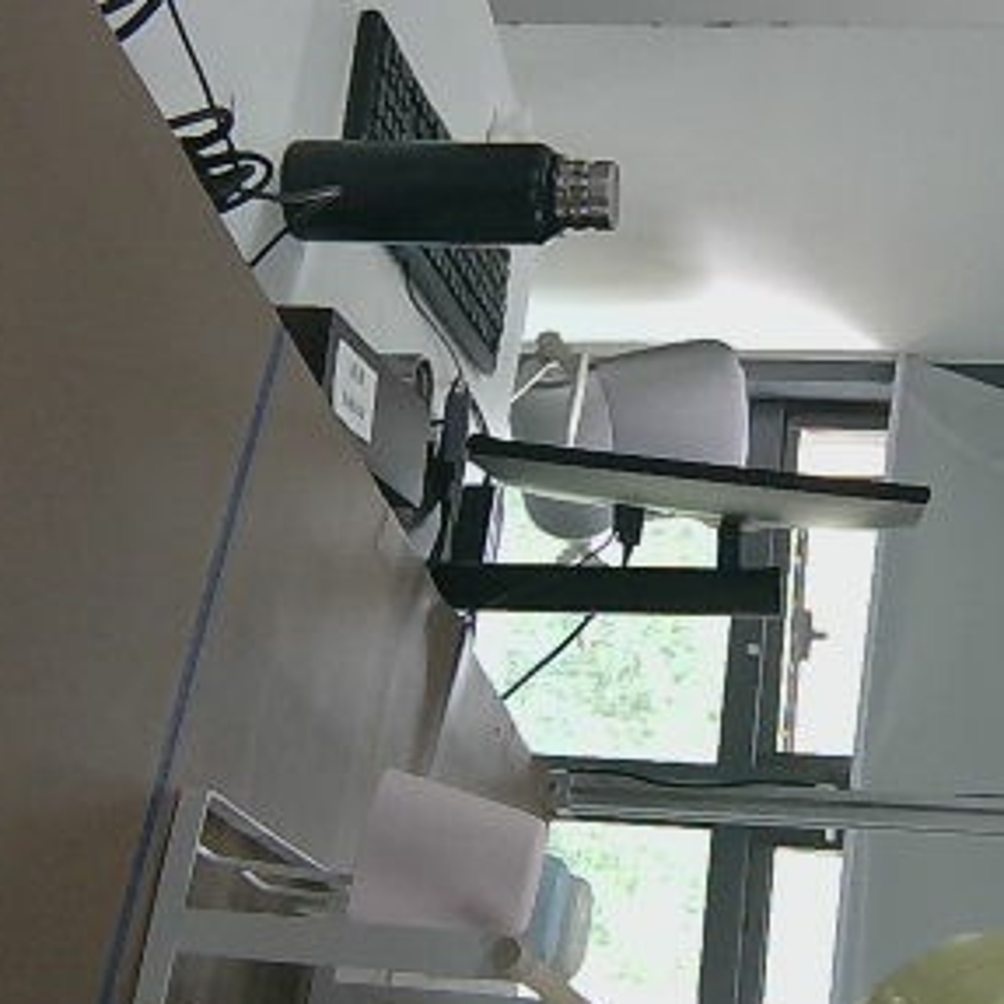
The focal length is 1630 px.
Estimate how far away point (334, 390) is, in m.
1.040
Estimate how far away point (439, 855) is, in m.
0.762
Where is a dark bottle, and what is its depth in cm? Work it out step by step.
Location: (404, 194)
Endpoints: (449, 141), (449, 243)
Size in the image = 243 - 141 = 102 px
Real size ~ 6.8 cm
Distance = focal length * real size / size in the image = 1630 * 6.8 / 102 = 108.7 cm
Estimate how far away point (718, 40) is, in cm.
240.0
